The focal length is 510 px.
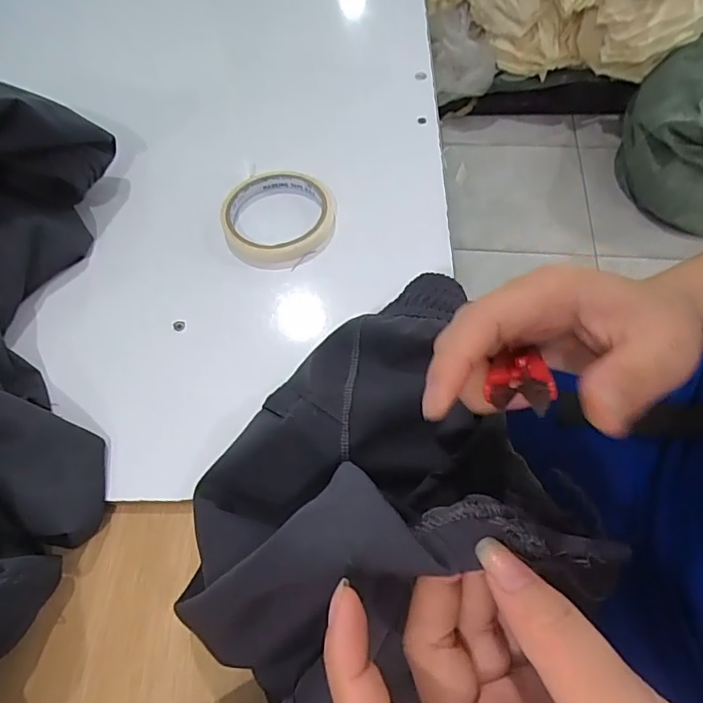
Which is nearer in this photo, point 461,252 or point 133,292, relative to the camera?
point 133,292

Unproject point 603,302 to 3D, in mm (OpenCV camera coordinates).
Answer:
(98, -19, 201)

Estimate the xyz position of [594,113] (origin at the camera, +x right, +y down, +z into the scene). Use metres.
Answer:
(0.751, -0.733, 1.587)

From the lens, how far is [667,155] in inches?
48.58

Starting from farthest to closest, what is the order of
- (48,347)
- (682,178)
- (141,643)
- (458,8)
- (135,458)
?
1. (458,8)
2. (682,178)
3. (48,347)
4. (135,458)
5. (141,643)

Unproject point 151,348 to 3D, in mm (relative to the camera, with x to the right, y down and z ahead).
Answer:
(-151, -2, 388)

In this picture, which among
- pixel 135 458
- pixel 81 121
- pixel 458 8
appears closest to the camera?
pixel 135 458

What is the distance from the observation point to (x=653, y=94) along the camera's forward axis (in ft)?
4.34

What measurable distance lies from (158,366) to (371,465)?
0.19 meters

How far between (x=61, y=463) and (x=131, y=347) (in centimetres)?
9.7

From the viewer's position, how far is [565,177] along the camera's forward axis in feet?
4.83

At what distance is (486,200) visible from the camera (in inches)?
57.93

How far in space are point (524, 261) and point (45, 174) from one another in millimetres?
1240

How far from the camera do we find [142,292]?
41.9 cm

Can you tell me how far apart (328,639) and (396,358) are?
17.0 cm

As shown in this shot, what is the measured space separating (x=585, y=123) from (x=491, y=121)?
313 millimetres

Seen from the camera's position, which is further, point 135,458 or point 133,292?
point 133,292

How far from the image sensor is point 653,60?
1367 millimetres

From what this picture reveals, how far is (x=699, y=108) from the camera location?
45.40 inches

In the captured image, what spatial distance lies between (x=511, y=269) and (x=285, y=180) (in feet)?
3.62

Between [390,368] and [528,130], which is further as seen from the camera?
[528,130]

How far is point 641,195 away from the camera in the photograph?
1362 millimetres

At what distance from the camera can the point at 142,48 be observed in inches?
42.38
